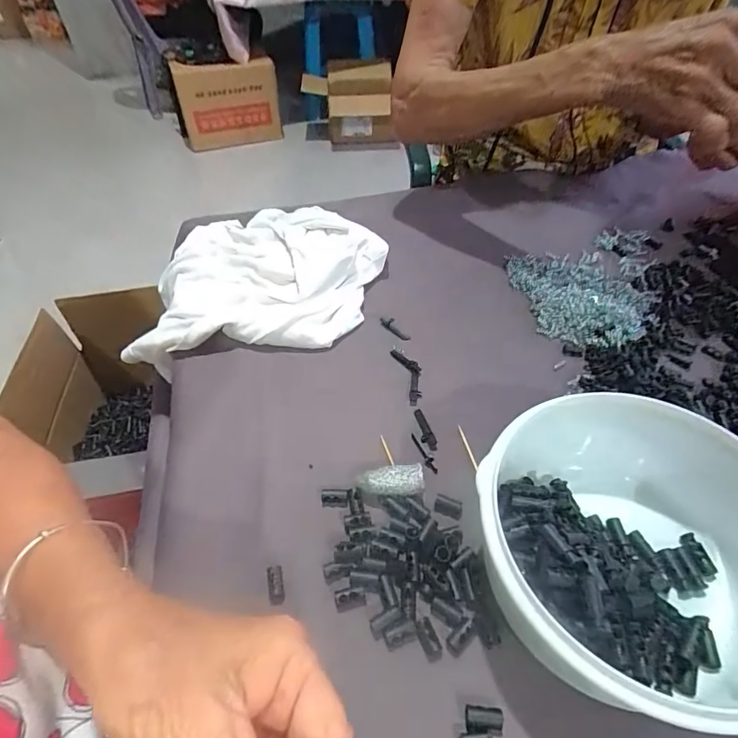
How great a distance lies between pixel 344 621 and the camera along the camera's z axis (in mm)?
267

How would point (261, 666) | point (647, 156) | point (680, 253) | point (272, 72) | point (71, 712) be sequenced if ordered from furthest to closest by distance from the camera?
point (272, 72) → point (647, 156) → point (680, 253) → point (71, 712) → point (261, 666)

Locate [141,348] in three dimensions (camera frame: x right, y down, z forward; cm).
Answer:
(-21.5, -1.9, 42.5)

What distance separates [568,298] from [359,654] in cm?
34.3

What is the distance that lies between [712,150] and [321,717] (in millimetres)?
442

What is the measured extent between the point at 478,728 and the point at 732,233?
0.541 m

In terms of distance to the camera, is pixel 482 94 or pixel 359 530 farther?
pixel 482 94

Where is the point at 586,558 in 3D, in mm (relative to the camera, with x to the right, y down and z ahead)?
(116, 101, 240)

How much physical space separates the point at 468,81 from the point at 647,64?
152 mm

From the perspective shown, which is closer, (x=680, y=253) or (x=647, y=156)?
(x=680, y=253)

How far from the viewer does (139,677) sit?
0.535ft

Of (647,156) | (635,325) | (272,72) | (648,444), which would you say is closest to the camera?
(648,444)

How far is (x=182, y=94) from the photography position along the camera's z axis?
5.797 ft

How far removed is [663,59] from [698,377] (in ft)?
0.799

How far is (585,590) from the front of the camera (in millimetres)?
226

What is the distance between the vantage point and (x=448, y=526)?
0.300 m

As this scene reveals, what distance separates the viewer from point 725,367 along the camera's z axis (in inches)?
14.84

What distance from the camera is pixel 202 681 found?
0.166 meters

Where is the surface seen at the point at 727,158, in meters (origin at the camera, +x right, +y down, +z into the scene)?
(0.308, -0.181, 0.387)

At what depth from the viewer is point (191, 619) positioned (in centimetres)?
18.3

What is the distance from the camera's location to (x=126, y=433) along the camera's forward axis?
31.54 inches

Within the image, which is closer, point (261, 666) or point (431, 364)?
point (261, 666)

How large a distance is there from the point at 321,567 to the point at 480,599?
0.098 m
